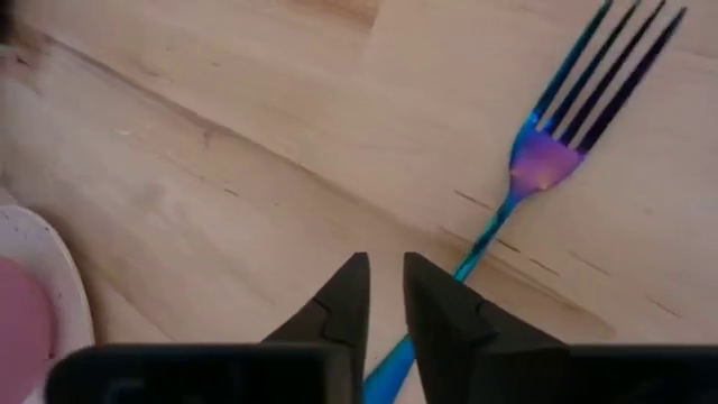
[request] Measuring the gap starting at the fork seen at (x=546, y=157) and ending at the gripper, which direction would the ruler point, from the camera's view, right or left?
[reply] left
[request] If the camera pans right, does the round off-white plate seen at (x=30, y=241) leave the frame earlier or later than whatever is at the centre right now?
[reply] earlier
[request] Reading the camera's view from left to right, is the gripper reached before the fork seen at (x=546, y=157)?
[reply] yes
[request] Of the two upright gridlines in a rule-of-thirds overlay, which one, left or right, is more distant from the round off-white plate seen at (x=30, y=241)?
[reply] right
